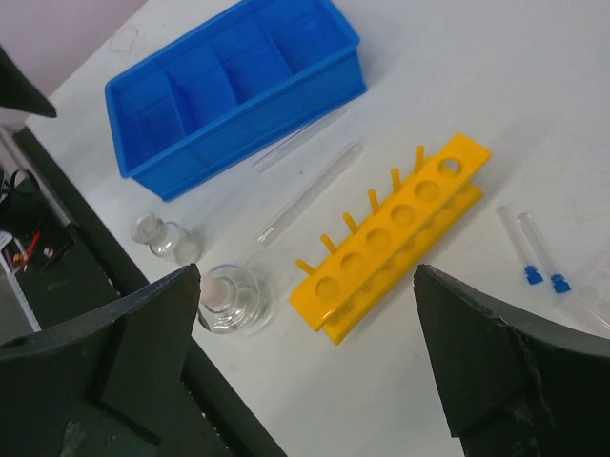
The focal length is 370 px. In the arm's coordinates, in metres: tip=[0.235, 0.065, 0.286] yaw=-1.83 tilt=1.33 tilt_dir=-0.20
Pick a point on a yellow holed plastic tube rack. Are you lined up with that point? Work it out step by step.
Yellow holed plastic tube rack: pixel (339, 290)
Spot straight below the gripper: (376, 352)
Error right in the picture: about -0.020 m
Error up in the picture: about 0.043 m
Picture right, in the arm's axes = (cos(yaw), sin(yaw)) = (cos(-1.83), sin(-1.83)) = (-0.256, -0.967)
Picture up, in the arm's axes = (-sin(yaw), cos(yaw)) = (0.967, -0.256)
Move = error right * picture right + error up * picture up = -0.020 * (-0.256, -0.967) + 0.043 * (0.967, -0.256) = (0.047, 0.008) m
Goal = tip + move = (0.235, 0.065) + (0.047, 0.008) = (0.282, 0.073) m
Distance to move = sqrt(0.047^2 + 0.008^2) = 0.048 m
Lined up (within 0.02 m)? 0.048 >= 0.02, so no
